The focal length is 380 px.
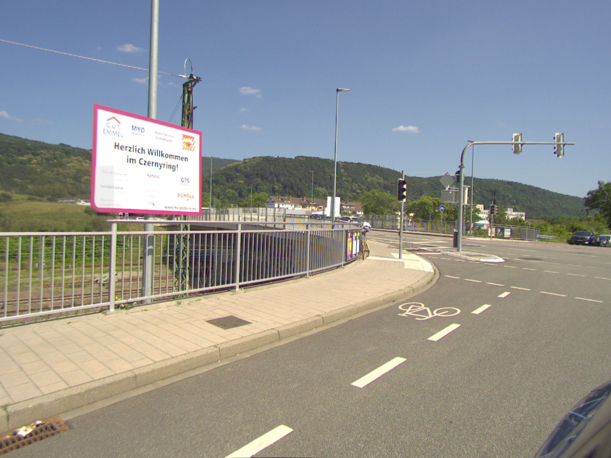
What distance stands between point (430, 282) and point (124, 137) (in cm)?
788

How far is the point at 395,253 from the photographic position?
671 inches

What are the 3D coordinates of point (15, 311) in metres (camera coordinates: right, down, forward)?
(-25.10, 6.87, 31.08)

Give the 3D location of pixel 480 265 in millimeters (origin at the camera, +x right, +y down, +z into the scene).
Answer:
(6028, 1209, 13610)

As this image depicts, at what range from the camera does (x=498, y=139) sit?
1959 centimetres

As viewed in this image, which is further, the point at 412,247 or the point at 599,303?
the point at 412,247

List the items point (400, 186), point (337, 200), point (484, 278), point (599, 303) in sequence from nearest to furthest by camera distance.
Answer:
point (599, 303)
point (484, 278)
point (400, 186)
point (337, 200)

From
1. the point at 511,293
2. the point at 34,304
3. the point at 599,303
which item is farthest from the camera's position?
the point at 34,304

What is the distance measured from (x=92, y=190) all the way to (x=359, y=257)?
1003cm

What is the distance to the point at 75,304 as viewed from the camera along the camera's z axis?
115ft

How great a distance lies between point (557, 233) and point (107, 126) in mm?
53814

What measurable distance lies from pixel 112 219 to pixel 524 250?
21260 millimetres

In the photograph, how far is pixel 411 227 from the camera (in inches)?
1793

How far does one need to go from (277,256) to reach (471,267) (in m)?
7.81

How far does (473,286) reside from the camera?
9479mm

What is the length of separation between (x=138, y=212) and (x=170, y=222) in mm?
522

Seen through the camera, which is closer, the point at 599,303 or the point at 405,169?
the point at 599,303

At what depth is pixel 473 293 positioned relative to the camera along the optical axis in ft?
27.7

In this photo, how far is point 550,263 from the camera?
578 inches

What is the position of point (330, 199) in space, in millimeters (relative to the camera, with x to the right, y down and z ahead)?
(1507, -1795, 23999)

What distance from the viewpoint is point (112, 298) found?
3818 centimetres

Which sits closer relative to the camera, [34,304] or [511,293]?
[511,293]

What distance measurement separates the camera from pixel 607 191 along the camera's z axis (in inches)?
2995
